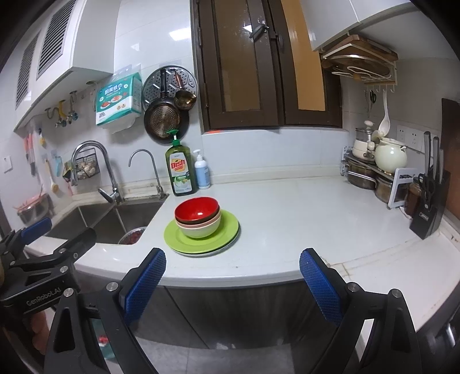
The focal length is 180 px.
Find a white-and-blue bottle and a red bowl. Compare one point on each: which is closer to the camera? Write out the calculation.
White-and-blue bottle: at (201, 170), depth ≈ 77.7 cm
Red bowl: at (195, 211), depth ≈ 51.0 cm
Depths: 51.0 < 77.7
Answer: red bowl
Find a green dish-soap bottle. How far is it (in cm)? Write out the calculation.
Location: (181, 170)
Edge pixels: (167, 165), (191, 160)
Apparent size = sqrt((191 - 167)^2 + (165 - 160)^2) = 25 px
Real size ≈ 10.4 cm
Depth = focal length * real size / apparent size = 180 * 10.4 / 25 = 74.9 cm
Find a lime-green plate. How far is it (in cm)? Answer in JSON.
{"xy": [181, 243], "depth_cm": 45.4}
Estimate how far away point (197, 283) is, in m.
0.37
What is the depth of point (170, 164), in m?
0.70
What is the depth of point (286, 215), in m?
0.56
